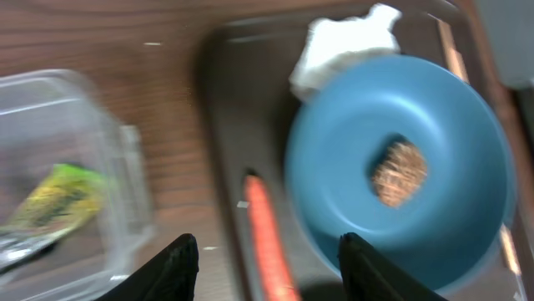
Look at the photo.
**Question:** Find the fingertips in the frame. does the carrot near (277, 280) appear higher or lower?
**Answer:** In the frame, the carrot near (277, 280) appears lower than the fingertips.

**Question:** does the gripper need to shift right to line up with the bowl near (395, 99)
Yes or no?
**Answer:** yes

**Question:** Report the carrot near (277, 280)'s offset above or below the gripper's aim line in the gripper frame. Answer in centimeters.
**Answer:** Go 12.6 centimeters down.

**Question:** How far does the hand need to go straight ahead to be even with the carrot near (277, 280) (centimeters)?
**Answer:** 8.6 centimeters ahead.

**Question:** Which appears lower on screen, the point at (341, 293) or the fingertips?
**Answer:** In the shot, the point at (341, 293) appears lower than the fingertips.

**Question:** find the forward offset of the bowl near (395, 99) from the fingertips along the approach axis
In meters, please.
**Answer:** Something like 0.192 meters.

